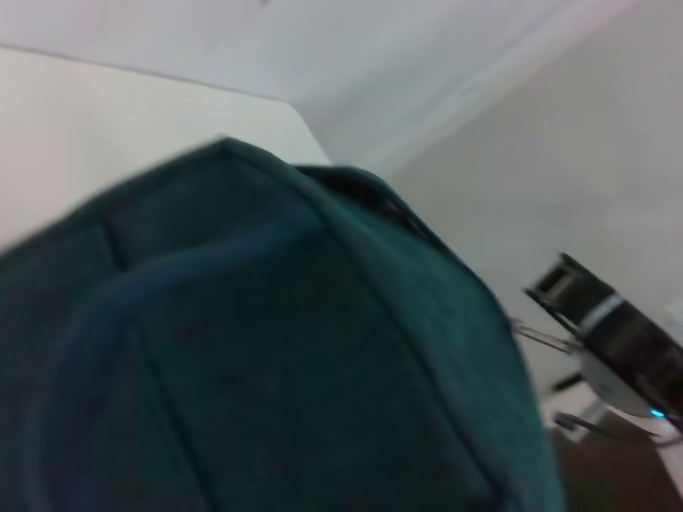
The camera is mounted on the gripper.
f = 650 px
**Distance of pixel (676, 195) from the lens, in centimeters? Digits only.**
144.0

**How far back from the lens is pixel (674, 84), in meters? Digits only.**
1.393

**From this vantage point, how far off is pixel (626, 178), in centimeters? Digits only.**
146.3

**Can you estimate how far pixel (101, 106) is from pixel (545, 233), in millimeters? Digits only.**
1257

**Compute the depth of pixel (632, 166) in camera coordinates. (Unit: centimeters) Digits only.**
145.5

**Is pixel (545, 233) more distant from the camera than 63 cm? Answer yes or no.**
yes

